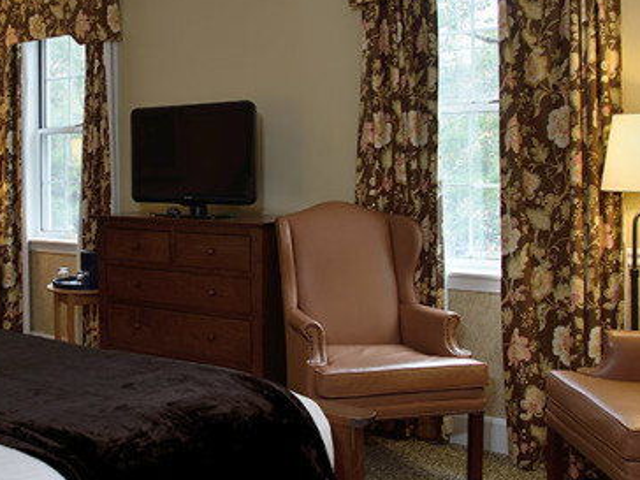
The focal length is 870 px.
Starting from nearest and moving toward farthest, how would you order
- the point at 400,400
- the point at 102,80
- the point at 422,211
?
the point at 400,400 → the point at 422,211 → the point at 102,80

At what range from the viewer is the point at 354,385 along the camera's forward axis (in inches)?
134

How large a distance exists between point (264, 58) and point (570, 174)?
1.76 meters

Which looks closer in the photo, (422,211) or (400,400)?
(400,400)

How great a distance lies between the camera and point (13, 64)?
18.7 feet

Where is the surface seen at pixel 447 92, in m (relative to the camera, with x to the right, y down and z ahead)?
(0.59, -0.70, 4.19)

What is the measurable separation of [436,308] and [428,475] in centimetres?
73

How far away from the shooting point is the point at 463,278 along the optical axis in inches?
163

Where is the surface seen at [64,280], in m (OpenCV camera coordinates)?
(-1.53, 0.24, 5.03)

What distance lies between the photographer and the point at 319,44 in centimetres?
444

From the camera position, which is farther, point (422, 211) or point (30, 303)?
point (30, 303)

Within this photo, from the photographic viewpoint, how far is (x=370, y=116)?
418 cm

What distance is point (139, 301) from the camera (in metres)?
4.56

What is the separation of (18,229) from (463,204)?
312 cm

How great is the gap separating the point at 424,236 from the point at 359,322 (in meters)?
0.49

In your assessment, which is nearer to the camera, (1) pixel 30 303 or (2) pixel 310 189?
(2) pixel 310 189

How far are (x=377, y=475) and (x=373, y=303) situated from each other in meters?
0.76

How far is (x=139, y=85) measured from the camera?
17.0ft

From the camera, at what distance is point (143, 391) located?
6.64 ft

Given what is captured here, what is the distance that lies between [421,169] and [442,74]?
482mm

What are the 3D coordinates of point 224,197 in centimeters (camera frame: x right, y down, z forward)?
(-50, -22, 450)

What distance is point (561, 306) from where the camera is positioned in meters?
3.78

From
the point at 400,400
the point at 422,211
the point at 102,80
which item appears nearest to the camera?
the point at 400,400
